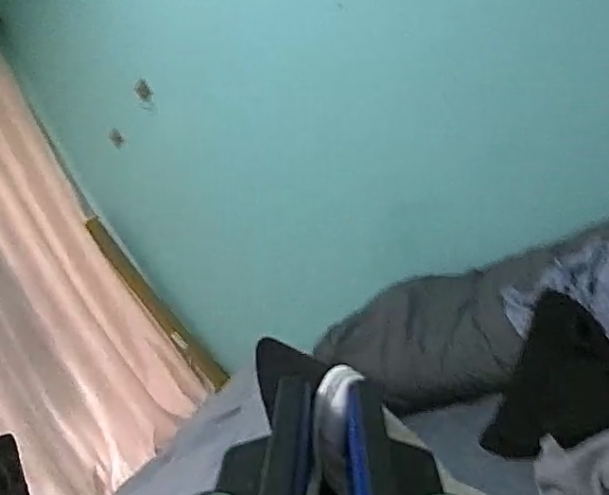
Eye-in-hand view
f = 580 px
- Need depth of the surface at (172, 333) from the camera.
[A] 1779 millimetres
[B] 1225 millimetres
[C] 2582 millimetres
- C
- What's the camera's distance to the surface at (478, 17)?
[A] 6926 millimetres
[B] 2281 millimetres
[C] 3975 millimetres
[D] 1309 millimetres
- D
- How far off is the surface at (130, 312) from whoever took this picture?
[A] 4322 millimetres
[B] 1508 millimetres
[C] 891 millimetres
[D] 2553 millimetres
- D
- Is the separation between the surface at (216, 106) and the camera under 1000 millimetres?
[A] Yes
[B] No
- B
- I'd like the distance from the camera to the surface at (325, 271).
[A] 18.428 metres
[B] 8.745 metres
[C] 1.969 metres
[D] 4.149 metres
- C
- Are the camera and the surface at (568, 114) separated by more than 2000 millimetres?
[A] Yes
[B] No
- B
